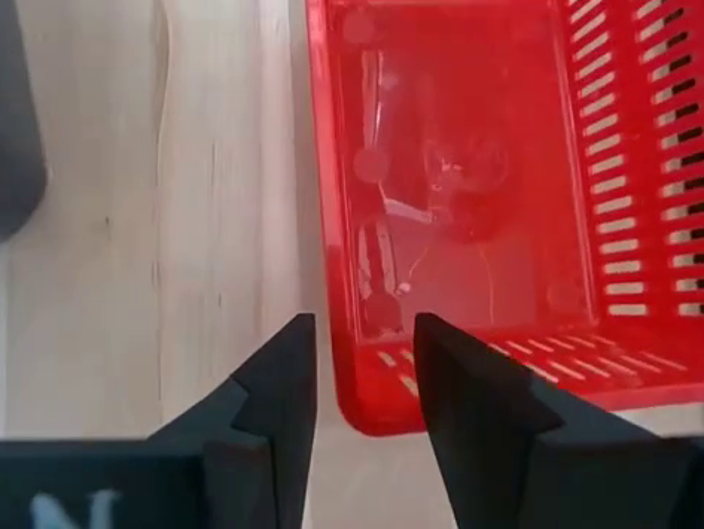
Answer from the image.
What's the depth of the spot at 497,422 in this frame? 7.0 cm.
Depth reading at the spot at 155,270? 15.9 cm.
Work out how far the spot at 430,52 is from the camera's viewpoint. 18.0 cm.
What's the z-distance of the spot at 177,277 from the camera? 16.0 cm.
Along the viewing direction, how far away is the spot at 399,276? 16.9 cm.
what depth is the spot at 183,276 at 16.0 cm.
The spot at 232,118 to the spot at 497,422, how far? 13.9 cm.
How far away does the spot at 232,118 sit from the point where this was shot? 16.9 cm.
